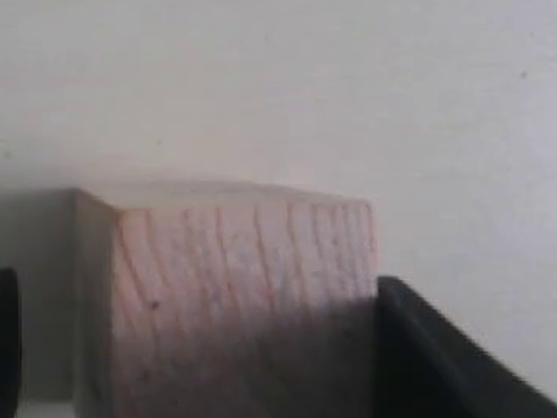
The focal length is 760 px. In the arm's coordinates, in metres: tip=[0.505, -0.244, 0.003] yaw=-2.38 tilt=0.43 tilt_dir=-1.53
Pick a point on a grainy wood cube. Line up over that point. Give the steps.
Grainy wood cube: at (226, 296)
Spot straight below the gripper: (198, 329)
Error right in the picture ≈ -0.004 m
Error up in the picture ≈ 0.012 m
Picture right, in the arm's axes = (cos(yaw), sin(yaw)) = (cos(-2.38), sin(-2.38)) = (-0.724, -0.690)
Picture up, in the arm's axes = (-sin(yaw), cos(yaw)) = (0.690, -0.724)
Move = error right * picture right + error up * picture up = -0.004 * (-0.724, -0.690) + 0.012 * (0.690, -0.724) = (0.011, -0.006) m
New position = tip + move = (0.505, -0.244) + (0.011, -0.006) = (0.516, -0.250) m
Length of the move = sqrt(0.011^2 + (-0.006)^2) = 0.013 m
Lined up before the move (within 0.02 m)? 0.013 < 0.02, so yes
